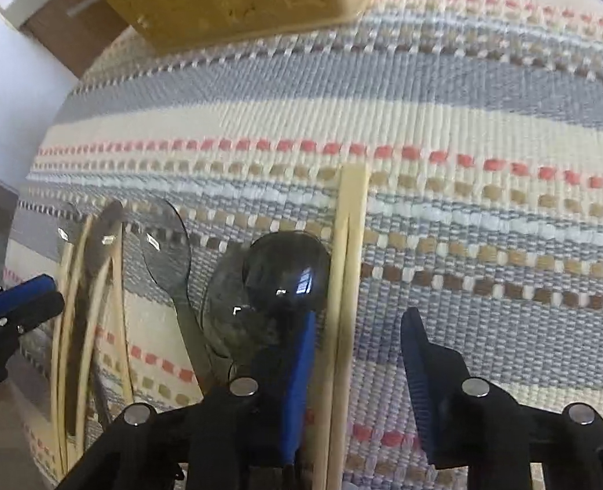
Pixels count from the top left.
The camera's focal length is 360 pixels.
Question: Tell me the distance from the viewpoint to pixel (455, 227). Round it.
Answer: 14 cm

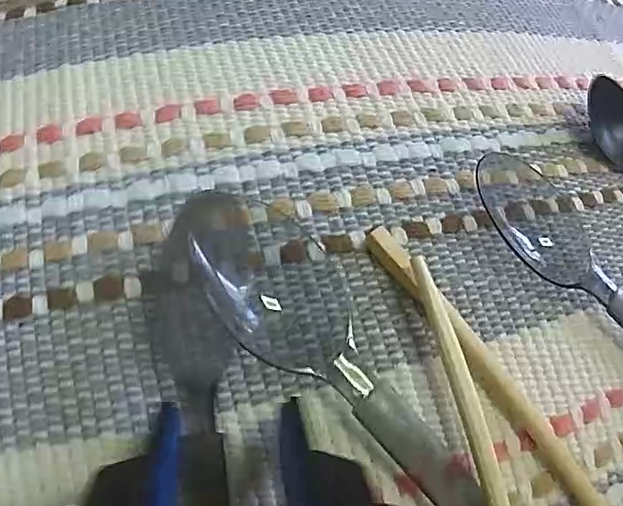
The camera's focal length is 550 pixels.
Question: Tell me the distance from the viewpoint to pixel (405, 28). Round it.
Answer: 21 cm

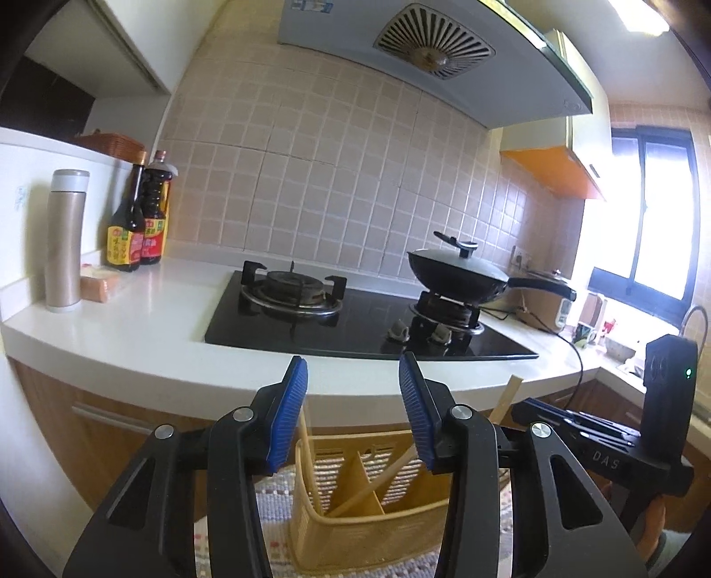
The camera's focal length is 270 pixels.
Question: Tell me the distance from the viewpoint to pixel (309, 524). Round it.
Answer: 11 cm

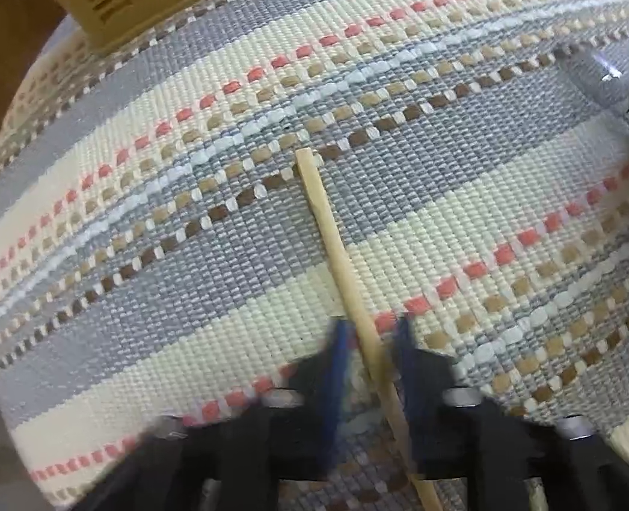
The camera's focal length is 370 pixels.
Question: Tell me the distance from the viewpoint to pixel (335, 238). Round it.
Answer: 14 cm

